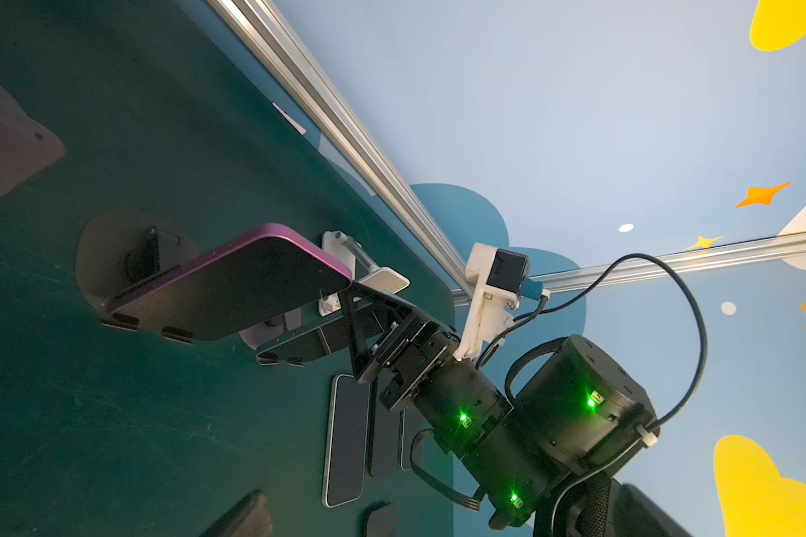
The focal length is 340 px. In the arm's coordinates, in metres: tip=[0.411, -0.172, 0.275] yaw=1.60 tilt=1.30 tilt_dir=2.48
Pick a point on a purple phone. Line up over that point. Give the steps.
Purple phone: pixel (225, 286)
Going straight down, the gripper lands at: (6, 483)
Gap right in the image ≈ 0.024 m
Gap up in the image ≈ 0.100 m
Image right, in the arm's axes = (cos(yaw), sin(yaw)) = (cos(1.60), sin(1.60)) = (-0.029, 1.000)
Image up, in the arm's axes = (-sin(yaw), cos(yaw)) = (-1.000, -0.029)
Move = gap right × image right + gap up × image up = 0.024 × (-0.029, 1.000) + 0.100 × (-1.000, -0.029) = (-0.101, 0.021) m
Goal = tip + move = (0.411, -0.172) + (-0.101, 0.021) = (0.310, -0.151) m
Length of the move = √((-0.101)² + 0.021²) = 0.103 m
Lined up already (within 0.02 m)? 0.103 ≥ 0.02, so no
